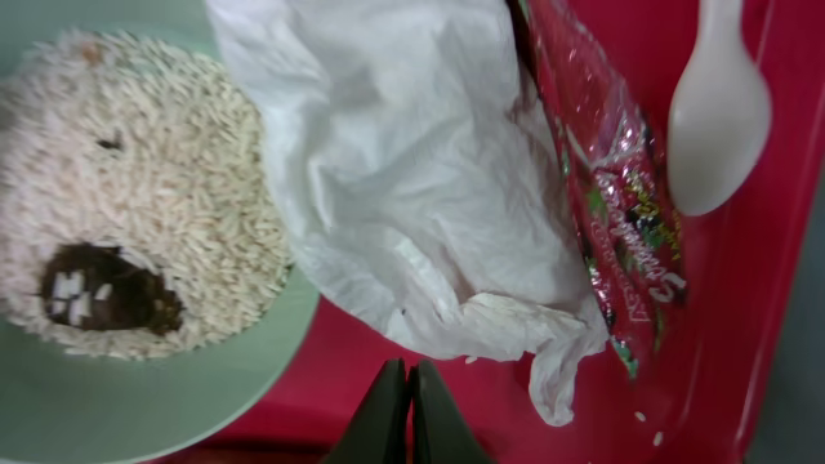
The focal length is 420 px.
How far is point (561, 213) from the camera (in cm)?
12.3
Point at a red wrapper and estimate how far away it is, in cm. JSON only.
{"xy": [609, 142], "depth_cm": 12.4}
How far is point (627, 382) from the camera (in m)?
0.16
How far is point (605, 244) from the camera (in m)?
0.12
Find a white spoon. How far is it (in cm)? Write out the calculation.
Location: (719, 107)
Edge pixels: (670, 107), (770, 107)
Size in the image = 770 − 670 = 100 px
Real size ≈ 3.2 cm
Depth = focal length × real size ÷ size in the image = 420 × 3.2 ÷ 100 = 13.4 cm
